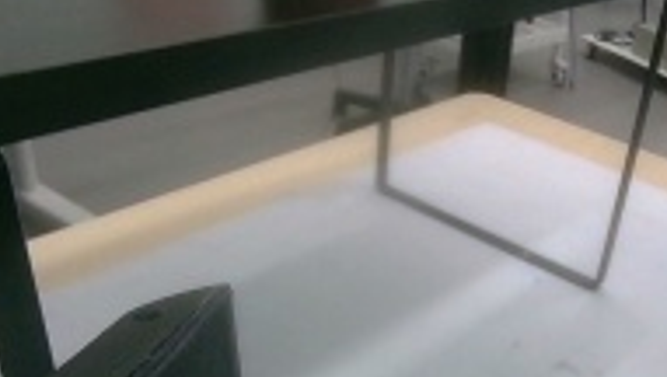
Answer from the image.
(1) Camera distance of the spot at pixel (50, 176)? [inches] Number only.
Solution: 81.8
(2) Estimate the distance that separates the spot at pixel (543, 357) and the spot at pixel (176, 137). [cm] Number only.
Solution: 198.3
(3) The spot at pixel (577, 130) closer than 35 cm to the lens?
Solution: No.
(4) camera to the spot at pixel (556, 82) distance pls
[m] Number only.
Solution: 2.872
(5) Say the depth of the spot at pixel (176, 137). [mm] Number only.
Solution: 2316
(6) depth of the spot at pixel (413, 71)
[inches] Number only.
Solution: 95.8
